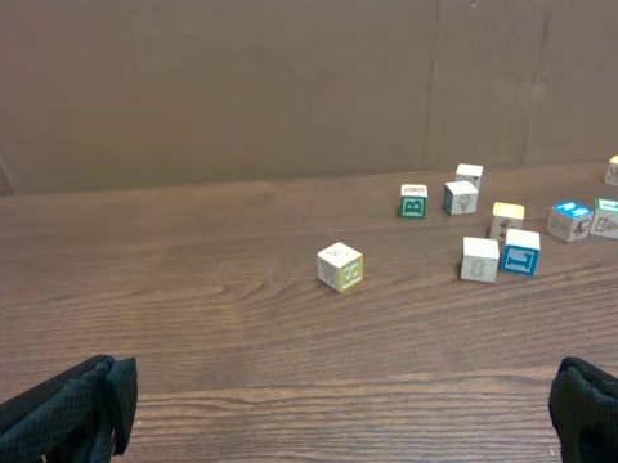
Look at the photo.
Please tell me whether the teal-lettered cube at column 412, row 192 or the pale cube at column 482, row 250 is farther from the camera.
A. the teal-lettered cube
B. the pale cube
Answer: A. the teal-lettered cube
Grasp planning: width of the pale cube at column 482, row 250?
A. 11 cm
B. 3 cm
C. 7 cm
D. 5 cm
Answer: B. 3 cm
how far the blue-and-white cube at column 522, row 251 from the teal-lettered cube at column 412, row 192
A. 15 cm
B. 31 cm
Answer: A. 15 cm
